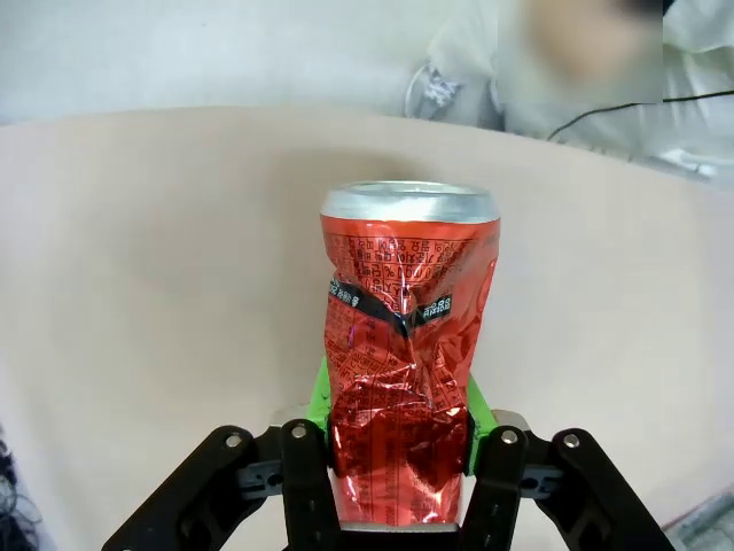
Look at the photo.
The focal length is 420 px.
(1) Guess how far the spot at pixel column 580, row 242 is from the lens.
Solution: 18.1 centimeters
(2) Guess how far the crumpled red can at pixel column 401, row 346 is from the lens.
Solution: 11.0 centimeters
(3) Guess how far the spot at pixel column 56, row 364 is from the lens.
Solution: 15.6 centimeters
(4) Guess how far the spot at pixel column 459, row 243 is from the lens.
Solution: 10.9 centimeters
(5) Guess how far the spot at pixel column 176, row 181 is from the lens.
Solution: 14.6 centimeters
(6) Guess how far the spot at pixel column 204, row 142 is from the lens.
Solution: 14.4 centimeters
